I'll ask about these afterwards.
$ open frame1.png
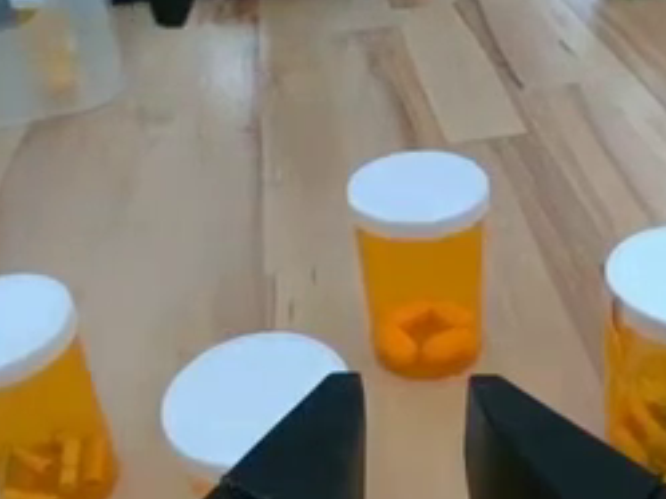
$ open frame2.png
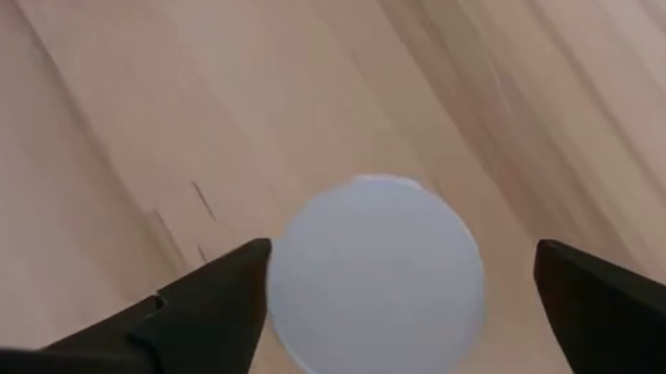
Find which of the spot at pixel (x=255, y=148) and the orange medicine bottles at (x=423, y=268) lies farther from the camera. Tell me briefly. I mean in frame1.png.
The spot at pixel (x=255, y=148) lies farther out.

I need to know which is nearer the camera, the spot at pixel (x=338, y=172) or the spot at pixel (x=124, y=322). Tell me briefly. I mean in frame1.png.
Looks like the spot at pixel (x=124, y=322).

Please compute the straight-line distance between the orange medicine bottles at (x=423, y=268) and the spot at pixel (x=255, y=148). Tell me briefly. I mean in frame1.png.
roughly 0.211 meters

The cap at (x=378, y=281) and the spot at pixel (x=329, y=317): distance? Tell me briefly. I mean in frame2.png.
~0.012 meters

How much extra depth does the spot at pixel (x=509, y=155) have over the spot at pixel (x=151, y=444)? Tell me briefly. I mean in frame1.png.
0.139 meters, approximately.

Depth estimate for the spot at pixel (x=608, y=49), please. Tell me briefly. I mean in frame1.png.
The spot at pixel (x=608, y=49) sits about 0.523 meters away.

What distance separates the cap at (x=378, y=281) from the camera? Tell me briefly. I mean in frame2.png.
That's 0.089 meters.

